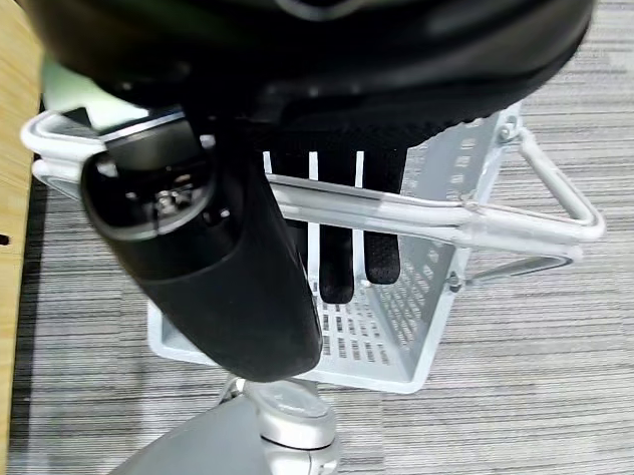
Prompt: What's the additional depth of the spot at [34, 358] compared with the spot at [433, 326] in cm? Leave out the unit.
Response: 29.6

Prompt: Given the spot at [404, 150] and the spot at [529, 321], return the one closer to the camera.
Response: spot at [404, 150]

Prompt: Guess how far the spot at [451, 436] is from the lens. (Unit: cm) Leave out the unit.
Response: 54.7

Prompt: In terms of distance from the camera, by what margin does the spot at [568, 382] exceed the spot at [476, 242] in cm? Leave out the unit.
Response: 44.8

